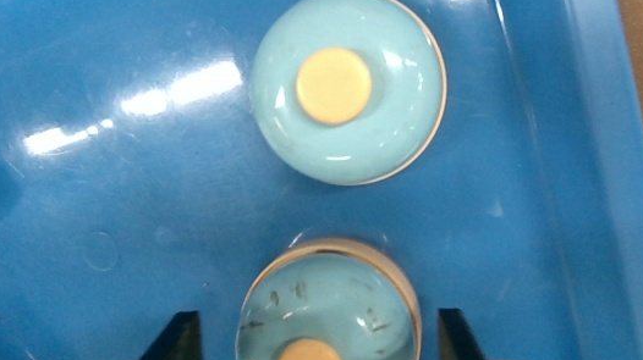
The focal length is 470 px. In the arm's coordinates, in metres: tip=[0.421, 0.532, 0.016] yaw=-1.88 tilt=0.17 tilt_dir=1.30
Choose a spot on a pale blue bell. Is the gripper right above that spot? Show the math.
Pale blue bell: pixel (329, 339)
Where the gripper would land: (318, 323)
Error right in the picture ≈ 0.009 m
Error up in the picture ≈ 0.008 m (measured in the arm's xy plane; from this camera angle, the point appears below the landing spot)
Picture right, in the arm's axes = (cos(yaw), sin(yaw)) = (cos(-1.88), sin(-1.88)) = (-0.304, -0.953)
Picture up, in the arm's axes = (-sin(yaw), cos(yaw)) = (0.953, -0.304)
Move = error right × picture right + error up × picture up = 0.009 × (-0.304, -0.953) + 0.008 × (0.953, -0.304) = (0.005, -0.011) m
New position = tip + move = (0.421, 0.532) + (0.005, -0.011) = (0.426, 0.521) m
Distance to move = √(0.005² + (-0.011)²) = 0.012 m
Lined up (within 0.02 m)? 0.012 < 0.02, so yes
